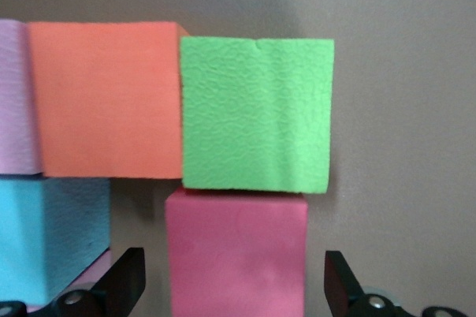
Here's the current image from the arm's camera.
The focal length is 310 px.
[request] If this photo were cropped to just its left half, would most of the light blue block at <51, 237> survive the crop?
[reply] yes
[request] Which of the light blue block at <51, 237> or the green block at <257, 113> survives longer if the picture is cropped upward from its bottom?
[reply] the green block
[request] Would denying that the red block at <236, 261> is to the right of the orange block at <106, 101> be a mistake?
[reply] yes
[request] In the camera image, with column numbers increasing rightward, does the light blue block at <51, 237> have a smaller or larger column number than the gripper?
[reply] smaller
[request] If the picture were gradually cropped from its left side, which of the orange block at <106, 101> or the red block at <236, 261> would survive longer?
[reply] the red block
